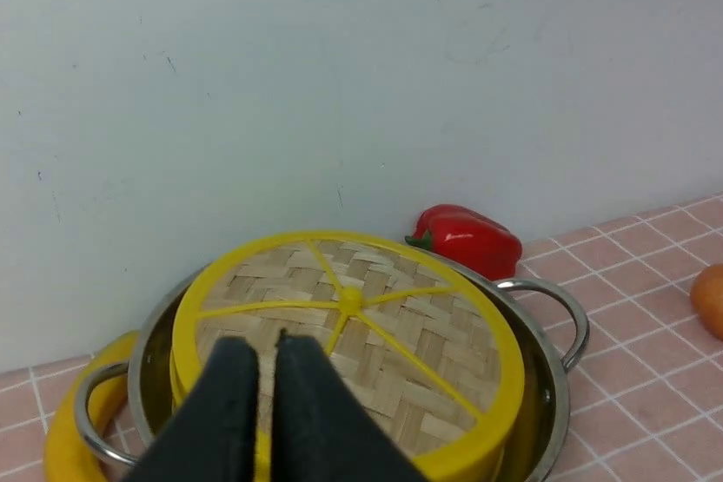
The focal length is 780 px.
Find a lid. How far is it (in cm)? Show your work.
Pixel: (409, 330)
Edges: (173, 329), (521, 365)
Span in the image = √((521 − 173)² + (365 − 329)²) = 350 px
True span ≈ 20.9 cm
Distance from the camera = focal length × true span ÷ span in the image = 780 × 20.9 ÷ 350 = 46.6 cm
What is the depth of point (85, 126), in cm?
50.8
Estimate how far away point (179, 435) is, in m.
0.086
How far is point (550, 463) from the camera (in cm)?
42.8
